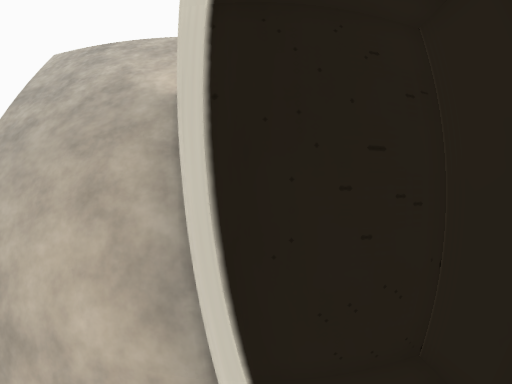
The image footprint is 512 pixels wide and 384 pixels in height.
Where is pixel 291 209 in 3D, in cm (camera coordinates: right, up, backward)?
(2.1, -1.1, -14.4)

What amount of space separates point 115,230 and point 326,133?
0.909 meters

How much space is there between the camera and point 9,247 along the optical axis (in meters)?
0.613

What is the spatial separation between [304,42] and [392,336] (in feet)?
0.447

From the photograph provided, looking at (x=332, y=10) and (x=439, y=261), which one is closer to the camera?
(x=439, y=261)

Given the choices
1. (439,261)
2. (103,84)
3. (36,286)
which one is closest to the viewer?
(439,261)

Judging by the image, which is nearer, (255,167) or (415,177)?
(415,177)

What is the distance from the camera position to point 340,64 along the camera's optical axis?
0.274 ft

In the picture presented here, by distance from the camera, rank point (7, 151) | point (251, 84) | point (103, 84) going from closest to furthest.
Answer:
point (251, 84), point (7, 151), point (103, 84)

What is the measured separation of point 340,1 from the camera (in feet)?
0.239

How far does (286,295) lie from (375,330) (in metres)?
0.093

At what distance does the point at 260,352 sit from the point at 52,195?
1.083m

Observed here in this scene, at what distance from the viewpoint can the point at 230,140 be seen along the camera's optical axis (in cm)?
28.5

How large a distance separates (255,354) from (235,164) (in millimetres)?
263

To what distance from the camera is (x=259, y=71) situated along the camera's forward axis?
169 millimetres

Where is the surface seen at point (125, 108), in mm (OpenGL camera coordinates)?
(-779, 499, -1241)

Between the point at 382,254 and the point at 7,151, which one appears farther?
the point at 7,151

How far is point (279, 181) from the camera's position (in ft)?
0.516

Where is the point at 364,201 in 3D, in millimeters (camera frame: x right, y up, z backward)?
(40, -3, -83)

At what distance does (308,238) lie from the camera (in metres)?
0.127

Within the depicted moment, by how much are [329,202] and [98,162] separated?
117.0 centimetres

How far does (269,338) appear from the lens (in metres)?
0.216

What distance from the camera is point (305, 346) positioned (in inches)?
5.42
